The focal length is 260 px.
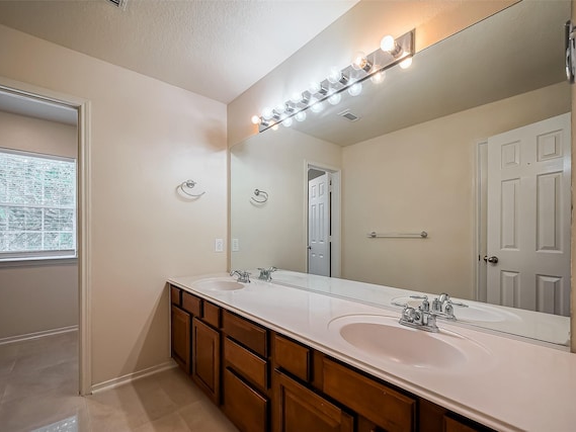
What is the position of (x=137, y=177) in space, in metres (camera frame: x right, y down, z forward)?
(-1.22, -0.31, 2.11)

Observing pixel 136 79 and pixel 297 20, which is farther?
pixel 136 79

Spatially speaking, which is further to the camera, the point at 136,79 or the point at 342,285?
the point at 136,79

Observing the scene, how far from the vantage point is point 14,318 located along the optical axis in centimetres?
267

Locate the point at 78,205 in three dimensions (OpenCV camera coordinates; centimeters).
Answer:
(-152, -7, 188)

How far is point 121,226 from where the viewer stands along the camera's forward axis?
2.03 meters

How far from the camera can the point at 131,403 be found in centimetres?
179

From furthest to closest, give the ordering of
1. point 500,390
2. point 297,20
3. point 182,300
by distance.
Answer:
point 182,300, point 297,20, point 500,390

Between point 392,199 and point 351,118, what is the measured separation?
0.59m

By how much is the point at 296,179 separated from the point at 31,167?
3.08 m

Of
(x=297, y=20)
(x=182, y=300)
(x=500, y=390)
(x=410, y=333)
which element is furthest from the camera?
(x=182, y=300)

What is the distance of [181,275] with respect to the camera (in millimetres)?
2330

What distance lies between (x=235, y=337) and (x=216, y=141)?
1.84 metres

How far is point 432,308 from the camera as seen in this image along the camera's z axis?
1223mm

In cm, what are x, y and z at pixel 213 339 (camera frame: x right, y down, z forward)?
(-47, 77, 163)

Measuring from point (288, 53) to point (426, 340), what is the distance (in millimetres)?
1979

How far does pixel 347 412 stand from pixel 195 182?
2.09 m

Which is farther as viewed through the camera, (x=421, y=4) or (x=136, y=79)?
(x=136, y=79)

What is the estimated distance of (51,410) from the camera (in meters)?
1.70

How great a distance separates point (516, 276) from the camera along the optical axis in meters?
1.06

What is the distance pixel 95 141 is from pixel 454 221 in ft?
7.77

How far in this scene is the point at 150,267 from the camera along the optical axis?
2.16 m

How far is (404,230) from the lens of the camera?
1391 mm
